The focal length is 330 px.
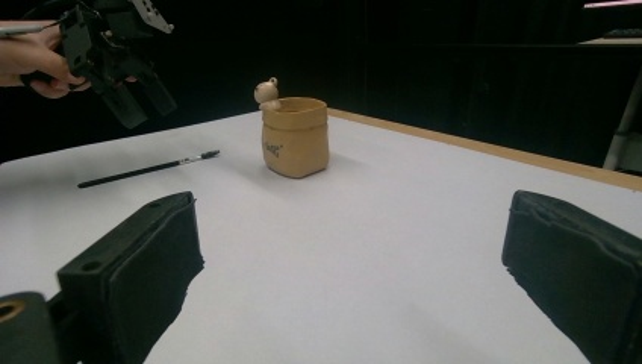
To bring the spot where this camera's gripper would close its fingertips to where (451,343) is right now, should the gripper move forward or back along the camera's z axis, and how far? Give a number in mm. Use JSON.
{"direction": "forward", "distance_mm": 63}

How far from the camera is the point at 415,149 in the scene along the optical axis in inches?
17.69

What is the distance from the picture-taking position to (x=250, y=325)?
0.632 ft

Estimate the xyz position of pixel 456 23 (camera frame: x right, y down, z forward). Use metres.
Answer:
(0.627, -0.728, 1.508)

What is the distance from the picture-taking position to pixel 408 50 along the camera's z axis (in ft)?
4.155

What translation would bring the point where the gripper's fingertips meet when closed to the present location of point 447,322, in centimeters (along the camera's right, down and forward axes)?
(6.4, 7.4, 7.6)

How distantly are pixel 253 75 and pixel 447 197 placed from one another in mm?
724

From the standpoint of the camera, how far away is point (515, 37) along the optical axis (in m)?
1.448

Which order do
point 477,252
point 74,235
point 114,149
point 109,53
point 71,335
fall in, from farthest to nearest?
point 114,149 → point 109,53 → point 74,235 → point 477,252 → point 71,335

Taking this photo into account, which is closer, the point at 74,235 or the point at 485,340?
the point at 485,340

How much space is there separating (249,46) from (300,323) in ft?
2.729

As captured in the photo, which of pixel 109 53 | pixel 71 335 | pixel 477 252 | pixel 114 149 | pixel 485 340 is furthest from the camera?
pixel 114 149

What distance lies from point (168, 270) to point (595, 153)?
1906 mm

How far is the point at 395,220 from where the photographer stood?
290 mm

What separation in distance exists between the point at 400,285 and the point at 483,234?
0.318 ft

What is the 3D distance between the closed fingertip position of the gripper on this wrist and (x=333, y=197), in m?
0.220

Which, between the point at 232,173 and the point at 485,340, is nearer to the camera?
the point at 485,340

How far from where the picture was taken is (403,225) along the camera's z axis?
283 millimetres

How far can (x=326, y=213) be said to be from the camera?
30.6 centimetres

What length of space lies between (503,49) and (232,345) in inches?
48.33

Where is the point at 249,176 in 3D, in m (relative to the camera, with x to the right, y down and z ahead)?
(-0.085, -0.006, 0.392)

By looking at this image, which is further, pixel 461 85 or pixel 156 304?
pixel 461 85

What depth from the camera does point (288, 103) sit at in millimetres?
404

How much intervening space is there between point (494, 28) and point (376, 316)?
166.1 cm

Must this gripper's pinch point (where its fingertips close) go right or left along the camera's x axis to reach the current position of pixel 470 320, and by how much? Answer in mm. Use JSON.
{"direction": "right", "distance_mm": 77}

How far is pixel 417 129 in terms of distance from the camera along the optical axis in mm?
589

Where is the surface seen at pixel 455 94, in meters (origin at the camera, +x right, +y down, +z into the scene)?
(0.629, -0.406, 1.534)
